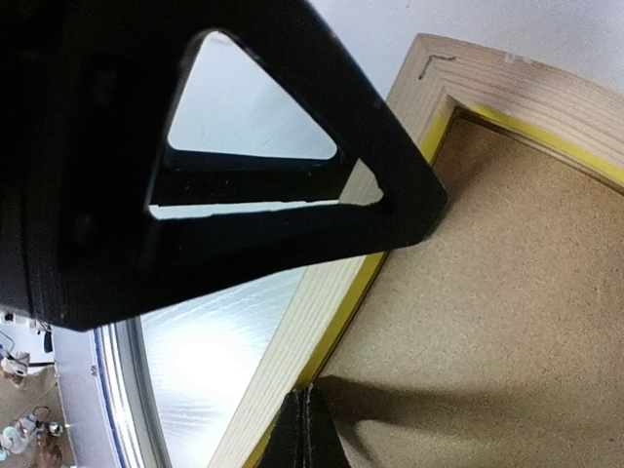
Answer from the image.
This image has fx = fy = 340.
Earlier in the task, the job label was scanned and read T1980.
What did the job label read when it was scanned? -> T1980
Let me know whether the rail @ x=292, y=340 is farther from the camera than 16 cm. -> no
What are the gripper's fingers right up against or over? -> The side of a light wooden frame
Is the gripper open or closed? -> Open
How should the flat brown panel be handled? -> Support it near its edges and avoid pressing hard on its middle.
